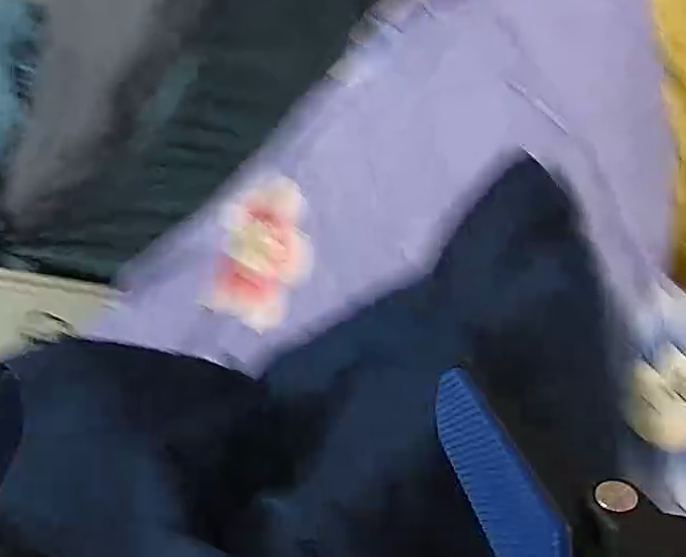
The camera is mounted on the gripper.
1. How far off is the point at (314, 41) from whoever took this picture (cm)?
Roughly 107.9 cm from the viewpoint.
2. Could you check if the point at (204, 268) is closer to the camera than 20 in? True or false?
False.
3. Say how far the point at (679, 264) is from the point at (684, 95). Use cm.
Roughly 9.1 cm.
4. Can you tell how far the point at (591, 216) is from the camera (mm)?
The depth is 402 mm.
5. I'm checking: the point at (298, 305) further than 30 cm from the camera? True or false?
True.
